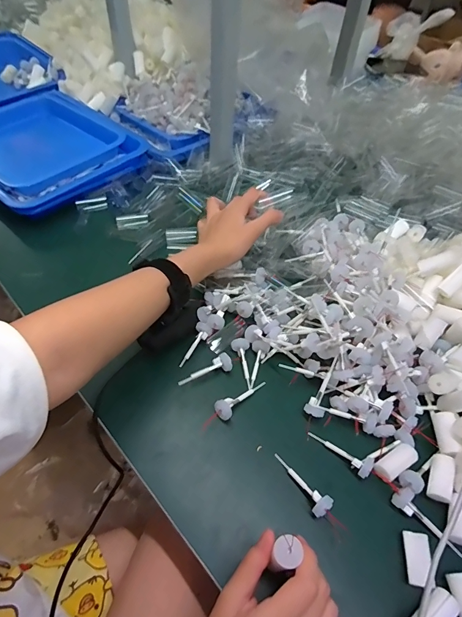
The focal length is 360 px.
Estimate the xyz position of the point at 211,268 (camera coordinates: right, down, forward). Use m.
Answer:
(-0.024, -0.046, 0.441)

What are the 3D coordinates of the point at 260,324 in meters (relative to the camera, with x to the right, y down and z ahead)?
(0.035, 0.021, 0.439)

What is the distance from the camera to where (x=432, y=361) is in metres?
0.414

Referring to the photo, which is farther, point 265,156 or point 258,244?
point 265,156

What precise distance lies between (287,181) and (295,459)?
47.8 cm

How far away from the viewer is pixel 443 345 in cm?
44.2

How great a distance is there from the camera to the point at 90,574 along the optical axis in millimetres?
405

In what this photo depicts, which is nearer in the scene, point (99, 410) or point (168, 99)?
point (99, 410)

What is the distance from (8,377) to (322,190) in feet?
1.825

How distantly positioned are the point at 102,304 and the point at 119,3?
29.02 inches

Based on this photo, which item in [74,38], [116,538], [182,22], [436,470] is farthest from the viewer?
[74,38]

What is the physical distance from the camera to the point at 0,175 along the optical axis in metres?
0.682

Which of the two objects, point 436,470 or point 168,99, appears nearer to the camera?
point 436,470

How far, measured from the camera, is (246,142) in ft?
2.384

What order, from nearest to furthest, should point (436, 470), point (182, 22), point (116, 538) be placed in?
point (436, 470) → point (116, 538) → point (182, 22)

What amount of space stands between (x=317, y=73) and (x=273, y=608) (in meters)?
0.756

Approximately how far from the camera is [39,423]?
237mm

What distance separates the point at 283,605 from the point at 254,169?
646 mm

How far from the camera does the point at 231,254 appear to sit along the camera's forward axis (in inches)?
18.03

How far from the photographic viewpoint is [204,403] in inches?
15.28

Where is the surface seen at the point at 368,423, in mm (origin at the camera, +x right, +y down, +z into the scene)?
(140, 119, 367)

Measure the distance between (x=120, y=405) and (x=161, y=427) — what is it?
0.049m

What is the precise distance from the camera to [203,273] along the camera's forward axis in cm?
43.0
